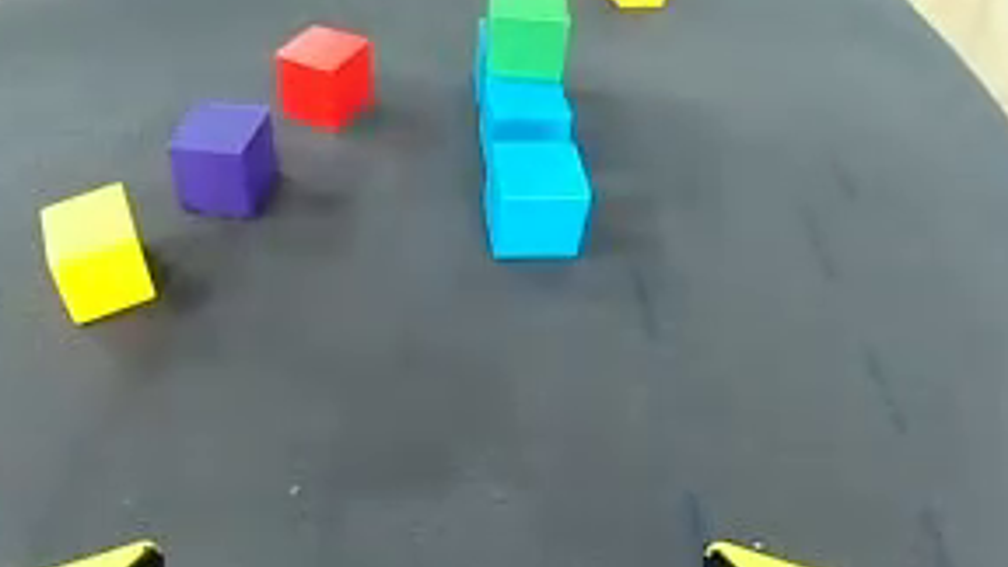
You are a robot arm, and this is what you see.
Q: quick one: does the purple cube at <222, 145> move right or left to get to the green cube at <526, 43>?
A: Right.
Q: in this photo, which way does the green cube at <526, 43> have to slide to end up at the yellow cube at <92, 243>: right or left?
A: Left.
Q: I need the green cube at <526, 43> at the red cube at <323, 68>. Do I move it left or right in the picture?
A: Left.
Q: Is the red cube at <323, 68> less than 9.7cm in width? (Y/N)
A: Y.
